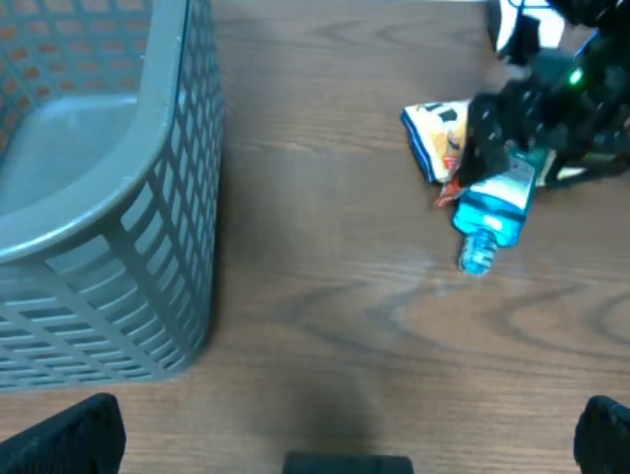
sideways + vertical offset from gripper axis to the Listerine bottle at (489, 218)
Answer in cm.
14.5 right, 10.3 down
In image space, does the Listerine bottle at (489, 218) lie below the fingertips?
no
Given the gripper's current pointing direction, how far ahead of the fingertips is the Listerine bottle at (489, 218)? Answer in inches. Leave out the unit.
14.6
